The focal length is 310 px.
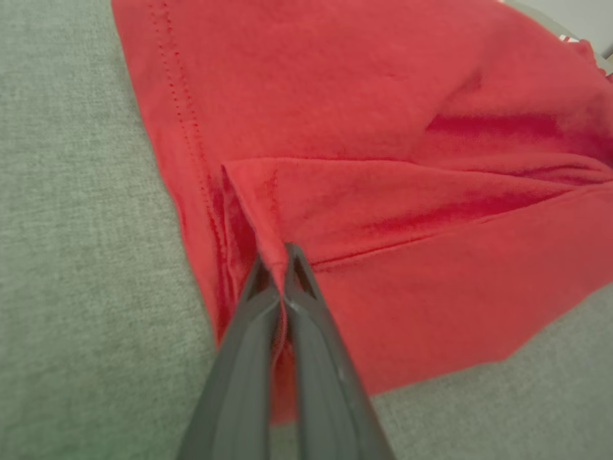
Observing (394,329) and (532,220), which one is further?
(532,220)

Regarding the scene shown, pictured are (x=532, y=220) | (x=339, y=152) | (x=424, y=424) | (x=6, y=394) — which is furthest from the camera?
(x=532, y=220)

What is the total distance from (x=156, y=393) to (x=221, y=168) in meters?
0.074

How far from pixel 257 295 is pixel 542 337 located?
0.134m

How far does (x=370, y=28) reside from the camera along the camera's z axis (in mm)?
137

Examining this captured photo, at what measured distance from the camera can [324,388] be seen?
0.203 feet

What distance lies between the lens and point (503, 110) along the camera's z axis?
155 mm

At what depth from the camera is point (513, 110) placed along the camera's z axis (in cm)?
15.7

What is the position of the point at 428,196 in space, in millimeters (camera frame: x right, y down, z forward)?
(49, -13, 133)

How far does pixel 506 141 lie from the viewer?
0.164 meters

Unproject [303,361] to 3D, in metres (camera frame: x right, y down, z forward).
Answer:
(-0.001, 0.029, 0.067)

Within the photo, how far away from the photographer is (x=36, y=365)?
0.067m

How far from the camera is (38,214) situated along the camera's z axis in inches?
3.24

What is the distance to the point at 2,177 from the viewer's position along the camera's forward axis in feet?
0.272

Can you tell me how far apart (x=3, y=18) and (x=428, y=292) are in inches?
8.27

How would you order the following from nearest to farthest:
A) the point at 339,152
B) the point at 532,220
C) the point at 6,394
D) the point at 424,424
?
the point at 6,394 < the point at 424,424 < the point at 339,152 < the point at 532,220

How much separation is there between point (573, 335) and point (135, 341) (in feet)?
0.605

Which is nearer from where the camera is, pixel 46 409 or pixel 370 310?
pixel 46 409

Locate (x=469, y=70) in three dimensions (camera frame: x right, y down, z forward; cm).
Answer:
(7.2, -7.0, 14.6)

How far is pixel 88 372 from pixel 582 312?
0.690ft

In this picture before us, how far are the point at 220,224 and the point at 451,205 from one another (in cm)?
9.7

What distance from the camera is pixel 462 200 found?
0.460 feet

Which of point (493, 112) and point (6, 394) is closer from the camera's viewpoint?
point (6, 394)
